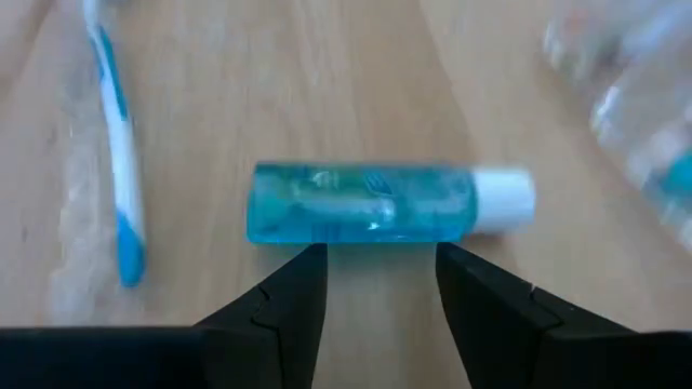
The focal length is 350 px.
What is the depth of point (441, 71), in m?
0.17
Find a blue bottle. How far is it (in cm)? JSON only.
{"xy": [362, 203], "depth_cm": 10.4}
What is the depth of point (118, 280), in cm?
10.7
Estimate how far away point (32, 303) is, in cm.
10.2
